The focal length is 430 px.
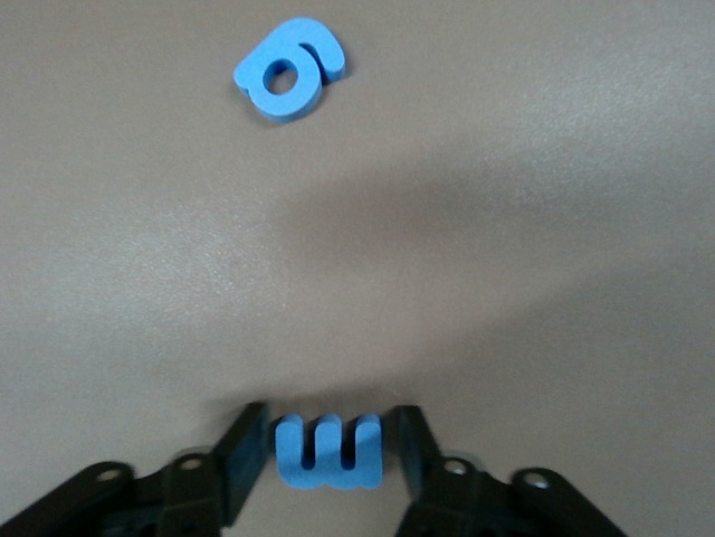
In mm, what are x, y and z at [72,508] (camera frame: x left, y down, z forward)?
(63, 52, 94)

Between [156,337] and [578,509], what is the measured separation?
13.6cm

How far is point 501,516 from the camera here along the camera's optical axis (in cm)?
10.3

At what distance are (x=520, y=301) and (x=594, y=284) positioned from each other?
0.088 feet

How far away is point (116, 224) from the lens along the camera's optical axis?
0.486 feet

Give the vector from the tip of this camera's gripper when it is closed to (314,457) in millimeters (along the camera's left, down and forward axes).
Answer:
(6, 4, -10)

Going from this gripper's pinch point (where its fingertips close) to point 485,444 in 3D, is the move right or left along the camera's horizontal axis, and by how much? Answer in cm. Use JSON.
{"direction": "right", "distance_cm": 5.5}

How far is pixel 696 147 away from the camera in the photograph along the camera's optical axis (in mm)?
146

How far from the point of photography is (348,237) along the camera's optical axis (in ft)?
0.487

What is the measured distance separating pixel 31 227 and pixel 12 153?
0.083 ft

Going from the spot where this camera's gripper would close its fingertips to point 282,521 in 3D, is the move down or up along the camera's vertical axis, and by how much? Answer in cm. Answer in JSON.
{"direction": "down", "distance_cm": 2.9}

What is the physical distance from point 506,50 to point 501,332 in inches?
3.74

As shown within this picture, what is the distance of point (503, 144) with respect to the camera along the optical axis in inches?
5.74

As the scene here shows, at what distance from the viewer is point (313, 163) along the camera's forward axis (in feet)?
0.480

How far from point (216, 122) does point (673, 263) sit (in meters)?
0.164

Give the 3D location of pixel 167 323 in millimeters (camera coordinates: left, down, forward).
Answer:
(68, 18, 151)

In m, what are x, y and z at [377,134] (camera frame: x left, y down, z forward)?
(-0.005, -0.047, 0.145)

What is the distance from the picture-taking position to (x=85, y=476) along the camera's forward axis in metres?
0.106

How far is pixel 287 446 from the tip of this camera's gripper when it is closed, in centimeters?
2.2

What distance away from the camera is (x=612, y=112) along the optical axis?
145mm

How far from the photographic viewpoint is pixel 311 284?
150 mm

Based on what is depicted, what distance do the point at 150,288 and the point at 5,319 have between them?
53 mm
